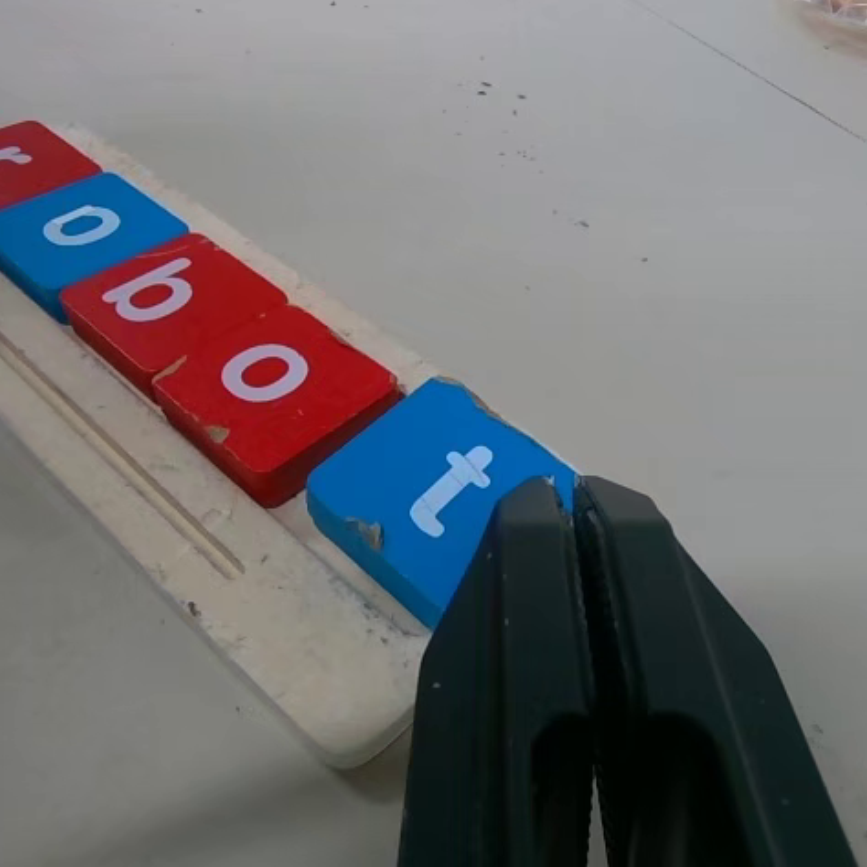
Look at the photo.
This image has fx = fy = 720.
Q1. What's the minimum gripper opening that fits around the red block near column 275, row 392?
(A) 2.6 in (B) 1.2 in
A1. B

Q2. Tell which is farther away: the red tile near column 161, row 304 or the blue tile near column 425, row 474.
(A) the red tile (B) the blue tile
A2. A

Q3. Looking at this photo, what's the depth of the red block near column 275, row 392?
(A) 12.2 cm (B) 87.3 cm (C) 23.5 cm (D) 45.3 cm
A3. A

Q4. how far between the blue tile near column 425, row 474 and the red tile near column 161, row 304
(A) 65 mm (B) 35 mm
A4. A

